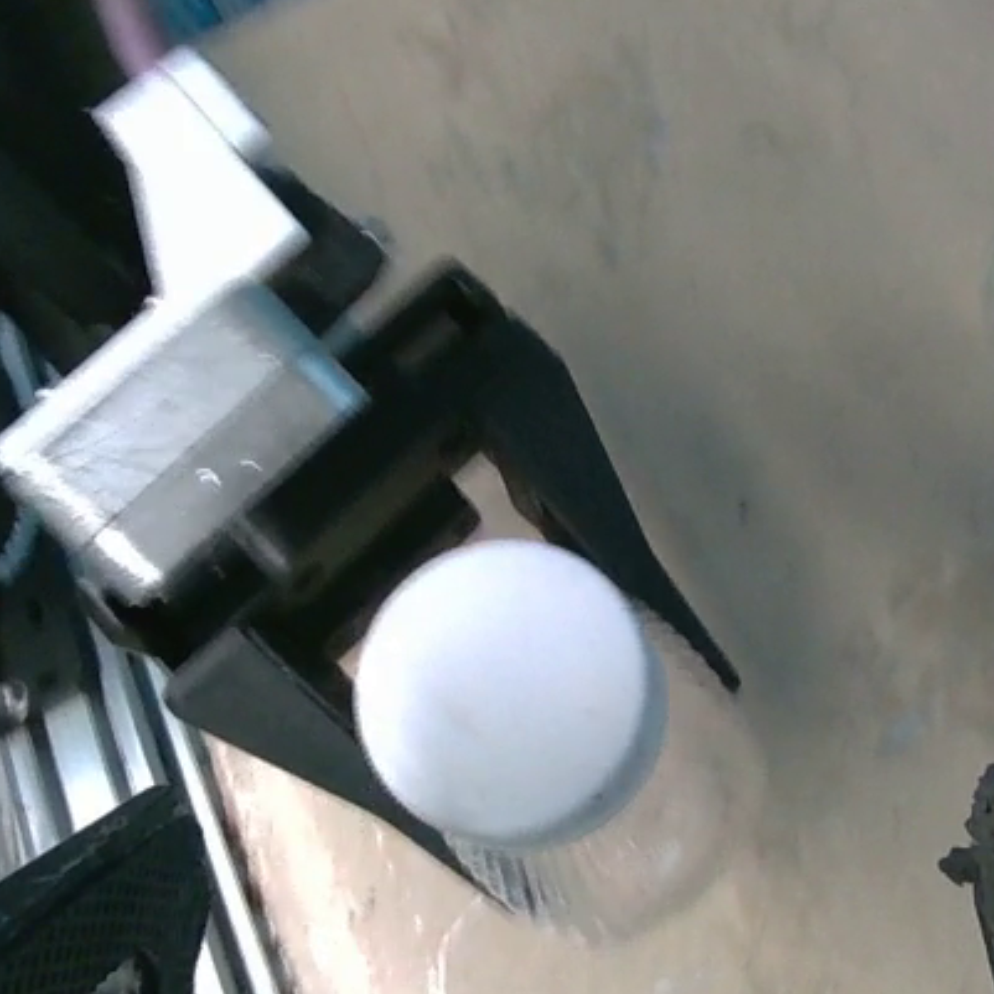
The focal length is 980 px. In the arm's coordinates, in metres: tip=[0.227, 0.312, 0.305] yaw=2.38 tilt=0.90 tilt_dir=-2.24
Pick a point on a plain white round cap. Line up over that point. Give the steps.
Plain white round cap: pixel (509, 690)
Where the gripper would land: (613, 852)
Error right in the image ≈ -0.011 m
Error up in the image ≈ 0.019 m
Image right, in the arm's axes = (cos(yaw), sin(yaw)) = (cos(2.38), sin(2.38)) = (-0.724, 0.690)
Image up, in the arm's axes = (-sin(yaw), cos(yaw)) = (-0.690, -0.724)
Move = error right × image right + error up × image up = -0.011 × (-0.724, 0.690) + 0.019 × (-0.690, -0.724) = (-0.005, -0.021) m
Target = tip + move = (0.227, 0.312) + (-0.005, -0.021) = (0.222, 0.291) m
Length of the move = √((-0.005)² + (-0.021)²) = 0.022 m
Lined up already (within 0.02 m)? 0.022 ≥ 0.02, so no
